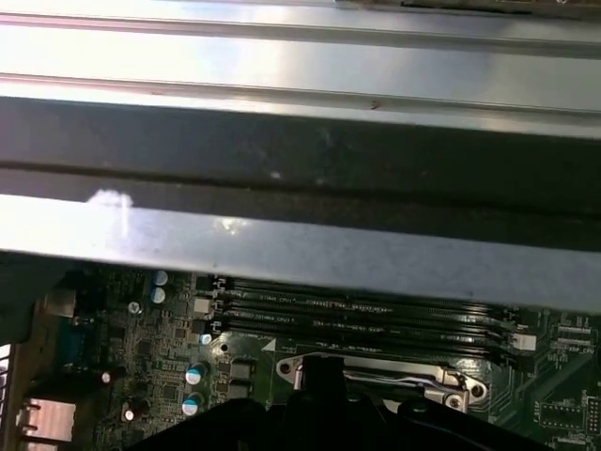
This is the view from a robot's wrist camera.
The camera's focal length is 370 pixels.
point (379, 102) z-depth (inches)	8.7
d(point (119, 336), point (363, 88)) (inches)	7.6
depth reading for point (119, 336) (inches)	7.6
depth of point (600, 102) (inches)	8.1
